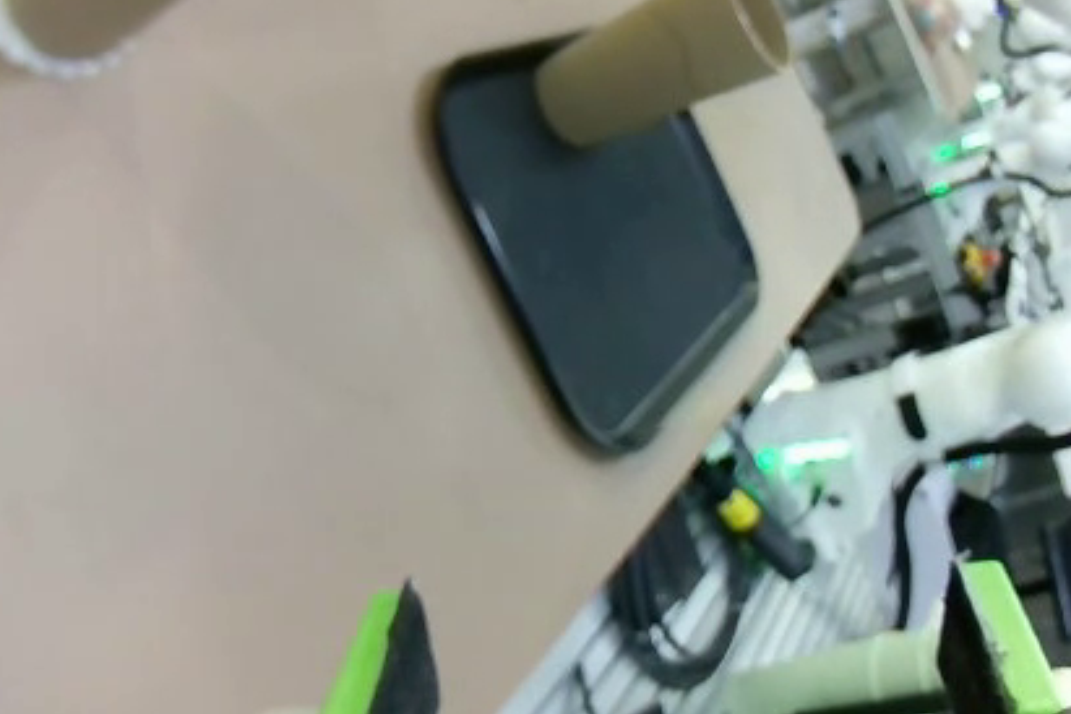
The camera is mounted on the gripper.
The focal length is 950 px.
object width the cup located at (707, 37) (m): 0.071
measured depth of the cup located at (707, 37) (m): 0.552
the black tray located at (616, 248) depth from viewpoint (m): 0.658
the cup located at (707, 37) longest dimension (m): 0.172
